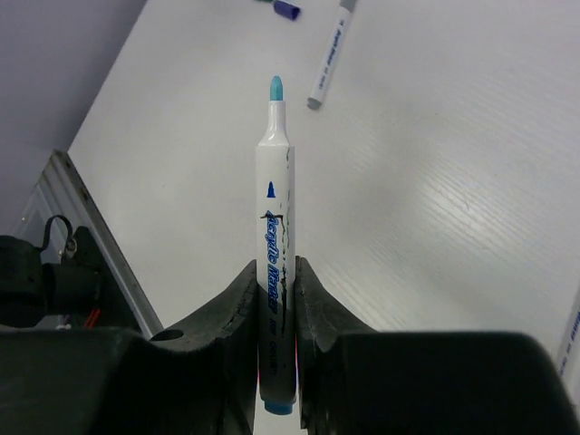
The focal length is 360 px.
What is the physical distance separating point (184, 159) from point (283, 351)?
341mm

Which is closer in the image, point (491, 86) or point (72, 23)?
point (491, 86)

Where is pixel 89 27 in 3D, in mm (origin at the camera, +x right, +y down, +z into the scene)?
(-301, -286, 526)

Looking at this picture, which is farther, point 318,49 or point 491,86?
point 318,49

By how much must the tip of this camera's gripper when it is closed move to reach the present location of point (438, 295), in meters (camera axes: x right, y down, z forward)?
(0.104, 0.032, 0.091)

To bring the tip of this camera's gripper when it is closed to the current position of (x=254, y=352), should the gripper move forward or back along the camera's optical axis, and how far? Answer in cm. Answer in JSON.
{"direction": "back", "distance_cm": 4.5}

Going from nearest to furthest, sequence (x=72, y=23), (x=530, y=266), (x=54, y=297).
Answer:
1. (x=530, y=266)
2. (x=54, y=297)
3. (x=72, y=23)

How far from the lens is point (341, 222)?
0.290m

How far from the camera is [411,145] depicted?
0.267 meters

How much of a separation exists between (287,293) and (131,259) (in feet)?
1.237

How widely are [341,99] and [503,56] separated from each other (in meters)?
0.122

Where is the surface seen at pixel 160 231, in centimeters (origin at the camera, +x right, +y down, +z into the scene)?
(-15.2, 1.3, 41.4)

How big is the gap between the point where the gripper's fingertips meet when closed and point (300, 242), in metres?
0.159

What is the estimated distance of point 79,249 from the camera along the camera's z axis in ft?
1.624

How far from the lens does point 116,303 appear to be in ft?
1.408

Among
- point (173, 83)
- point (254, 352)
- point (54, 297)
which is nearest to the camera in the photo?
point (254, 352)

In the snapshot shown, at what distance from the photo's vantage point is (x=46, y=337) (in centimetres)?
3.4

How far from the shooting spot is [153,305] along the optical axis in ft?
1.307

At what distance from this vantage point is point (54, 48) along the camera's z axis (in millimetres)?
517

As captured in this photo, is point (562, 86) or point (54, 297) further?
point (54, 297)

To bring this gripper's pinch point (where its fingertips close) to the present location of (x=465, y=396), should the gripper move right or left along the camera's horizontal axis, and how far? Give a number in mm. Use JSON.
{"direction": "right", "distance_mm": 20}

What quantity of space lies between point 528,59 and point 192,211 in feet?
1.057

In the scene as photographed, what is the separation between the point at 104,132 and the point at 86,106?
111 mm

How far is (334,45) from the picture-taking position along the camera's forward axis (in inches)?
12.48

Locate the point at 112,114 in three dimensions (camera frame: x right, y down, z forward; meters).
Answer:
(-0.263, -0.156, 0.523)

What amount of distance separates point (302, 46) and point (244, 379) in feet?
1.081

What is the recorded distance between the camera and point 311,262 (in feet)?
0.981
